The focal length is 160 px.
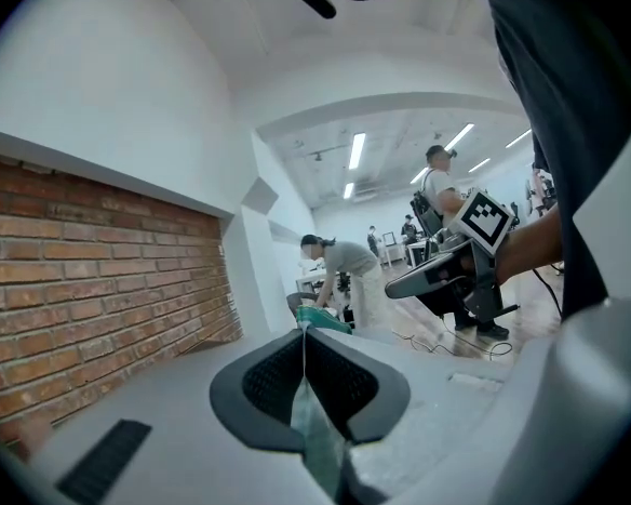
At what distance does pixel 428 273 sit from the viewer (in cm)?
18.4

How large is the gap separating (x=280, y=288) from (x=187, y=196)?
92.8 cm

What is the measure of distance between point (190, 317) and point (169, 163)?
69.3cm

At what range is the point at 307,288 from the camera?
279.5cm

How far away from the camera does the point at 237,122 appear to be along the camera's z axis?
996 millimetres

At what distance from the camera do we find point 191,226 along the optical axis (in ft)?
2.444

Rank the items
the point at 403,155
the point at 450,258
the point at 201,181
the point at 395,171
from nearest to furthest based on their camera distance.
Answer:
1. the point at 450,258
2. the point at 201,181
3. the point at 403,155
4. the point at 395,171

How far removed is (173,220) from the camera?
0.624m

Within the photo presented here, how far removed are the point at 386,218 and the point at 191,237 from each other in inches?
184.19

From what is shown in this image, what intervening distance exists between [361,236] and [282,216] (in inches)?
119.88

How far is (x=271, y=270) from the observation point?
1212mm

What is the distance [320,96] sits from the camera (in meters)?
1.007

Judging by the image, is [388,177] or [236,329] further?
[388,177]

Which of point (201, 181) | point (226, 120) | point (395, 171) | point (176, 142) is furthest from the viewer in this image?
point (395, 171)

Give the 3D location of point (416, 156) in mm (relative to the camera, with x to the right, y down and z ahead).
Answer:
(2705, -2504, 3588)

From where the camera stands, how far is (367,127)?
247.2 cm

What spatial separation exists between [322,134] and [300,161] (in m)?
0.792

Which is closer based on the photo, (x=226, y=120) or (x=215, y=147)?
(x=215, y=147)

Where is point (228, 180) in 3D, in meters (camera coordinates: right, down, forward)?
(-0.580, -0.486, 0.954)

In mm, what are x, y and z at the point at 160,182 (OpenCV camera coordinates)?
(-593, -267, 444)

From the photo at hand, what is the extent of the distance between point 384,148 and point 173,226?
13.322 feet

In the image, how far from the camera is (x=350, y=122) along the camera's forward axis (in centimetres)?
232.8

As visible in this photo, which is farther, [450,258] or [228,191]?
[228,191]
